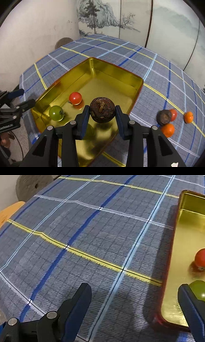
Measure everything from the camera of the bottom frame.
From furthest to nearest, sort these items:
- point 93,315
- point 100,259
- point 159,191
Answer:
1. point 159,191
2. point 100,259
3. point 93,315

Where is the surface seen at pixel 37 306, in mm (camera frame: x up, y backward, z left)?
(-69, -189, 96)

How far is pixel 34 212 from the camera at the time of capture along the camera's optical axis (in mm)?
324

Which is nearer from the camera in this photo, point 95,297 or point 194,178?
point 95,297

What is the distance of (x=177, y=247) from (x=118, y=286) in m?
0.110

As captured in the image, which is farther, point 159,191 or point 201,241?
point 159,191

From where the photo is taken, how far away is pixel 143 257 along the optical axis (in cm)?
20.8

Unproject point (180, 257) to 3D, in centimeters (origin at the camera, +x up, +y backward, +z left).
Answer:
(0.0, -19.5, -11.4)

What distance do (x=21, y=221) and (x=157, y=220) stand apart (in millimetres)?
310

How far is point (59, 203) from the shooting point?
1.065ft

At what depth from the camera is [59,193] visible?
0.356 metres

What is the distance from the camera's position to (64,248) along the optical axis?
242 mm

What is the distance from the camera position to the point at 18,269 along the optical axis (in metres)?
0.232

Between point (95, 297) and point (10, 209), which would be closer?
point (95, 297)

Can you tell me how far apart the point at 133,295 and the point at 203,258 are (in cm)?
10.7

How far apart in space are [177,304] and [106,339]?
3.82 inches

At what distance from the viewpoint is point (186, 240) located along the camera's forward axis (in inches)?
8.24

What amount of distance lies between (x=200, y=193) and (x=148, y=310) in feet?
1.063

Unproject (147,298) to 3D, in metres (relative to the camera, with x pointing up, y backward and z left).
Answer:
(-0.051, -0.173, -0.054)

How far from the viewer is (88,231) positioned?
0.839ft

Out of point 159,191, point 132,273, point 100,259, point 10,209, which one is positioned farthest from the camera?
point 10,209

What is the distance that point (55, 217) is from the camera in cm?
29.5

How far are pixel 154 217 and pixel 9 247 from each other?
0.304 m
